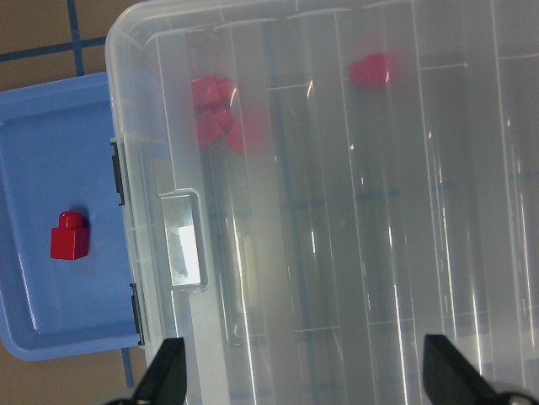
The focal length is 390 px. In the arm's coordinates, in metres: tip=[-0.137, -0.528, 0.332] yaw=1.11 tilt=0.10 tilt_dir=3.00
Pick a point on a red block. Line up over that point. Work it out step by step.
Red block: at (68, 237)
Where the gripper would land: (292, 245)
Gap right in the picture: about -0.272 m
Gap up in the picture: about 0.018 m
Picture right, in the arm's axes = (cos(yaw), sin(yaw)) = (cos(1.11), sin(1.11)) = (0.445, 0.896)
Picture up, in the arm's axes = (-sin(yaw), cos(yaw)) = (-0.896, 0.445)
Move = gap right * picture right + gap up * picture up = -0.272 * (0.445, 0.896) + 0.018 * (-0.896, 0.445) = (-0.137, -0.236) m
Target = tip + move = (-0.137, -0.528) + (-0.137, -0.236) = (-0.274, -0.764) m
Length of the move = sqrt((-0.137)^2 + (-0.236)^2) = 0.273 m
Lined up already (within 0.02 m)? 0.273 >= 0.02, so no
